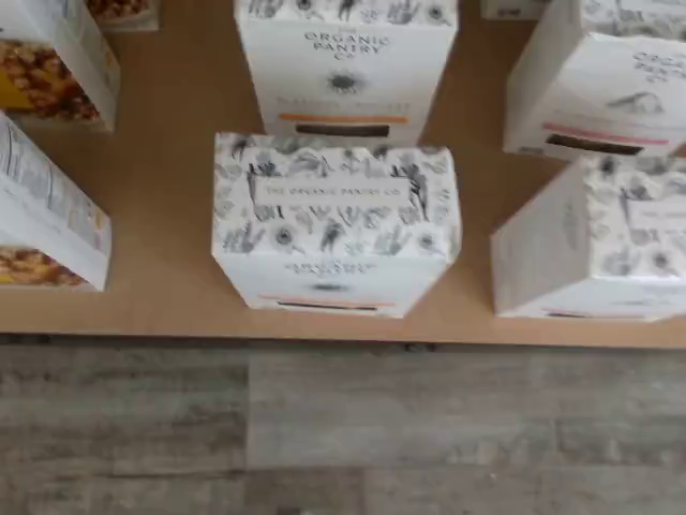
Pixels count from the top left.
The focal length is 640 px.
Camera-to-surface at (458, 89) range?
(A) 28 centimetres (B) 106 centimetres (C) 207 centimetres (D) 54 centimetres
D
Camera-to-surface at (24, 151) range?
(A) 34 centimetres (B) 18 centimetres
A
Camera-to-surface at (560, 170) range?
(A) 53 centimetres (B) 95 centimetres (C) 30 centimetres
A
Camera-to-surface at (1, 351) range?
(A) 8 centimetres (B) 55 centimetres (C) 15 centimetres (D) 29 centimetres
B
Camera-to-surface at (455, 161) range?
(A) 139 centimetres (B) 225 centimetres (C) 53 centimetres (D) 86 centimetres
C
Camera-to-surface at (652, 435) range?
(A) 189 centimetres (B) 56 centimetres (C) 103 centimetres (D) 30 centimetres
B
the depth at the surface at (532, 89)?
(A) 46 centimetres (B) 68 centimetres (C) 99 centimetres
A
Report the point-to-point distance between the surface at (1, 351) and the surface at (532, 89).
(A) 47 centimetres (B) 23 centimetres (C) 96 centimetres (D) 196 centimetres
A
